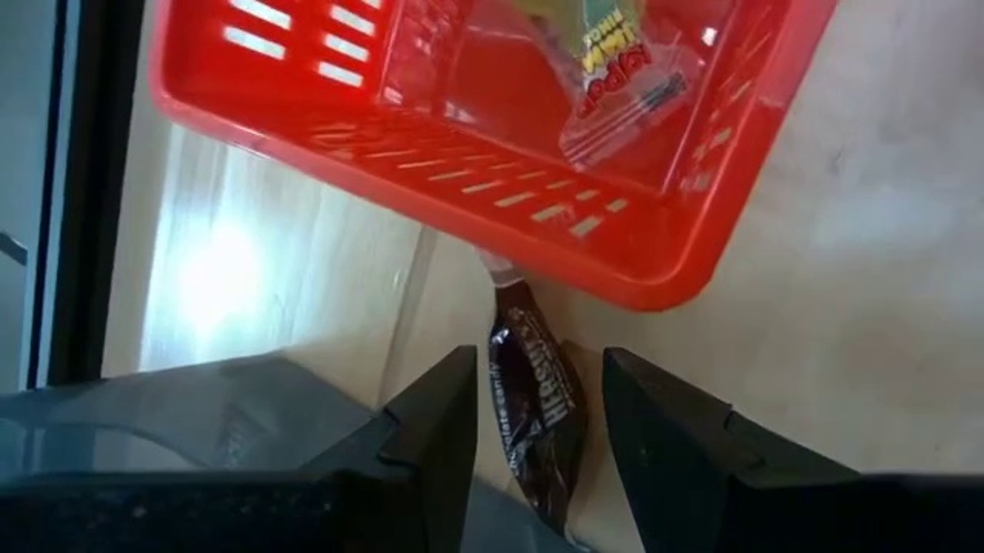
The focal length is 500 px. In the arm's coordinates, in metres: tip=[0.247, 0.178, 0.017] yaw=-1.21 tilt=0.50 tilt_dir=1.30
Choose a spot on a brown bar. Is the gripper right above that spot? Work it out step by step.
Brown bar: at (534, 415)
Going straight down, the gripper lands at: (564, 353)
Gap right in the picture ≈ -0.005 m
Gap up in the picture ≈ -0.014 m
Picture right, in the arm's axes = (cos(yaw), sin(yaw)) = (cos(-1.21), sin(-1.21)) = (0.353, -0.936)
Picture up, in the arm's axes = (-sin(yaw), cos(yaw)) = (0.936, 0.353)
Move = gap right * picture right + gap up * picture up = -0.005 * (0.353, -0.936) + (-0.014) * (0.936, 0.353) = (-0.015, 0.000) m
Target = tip + move = (0.247, 0.178) + (-0.015, 0.000) = (0.232, 0.178) m
Length of the move = sqrt((-0.015)^2 + 0.000^2) = 0.015 m
Lined up (within 0.02 m)? 0.015 < 0.02, so yes
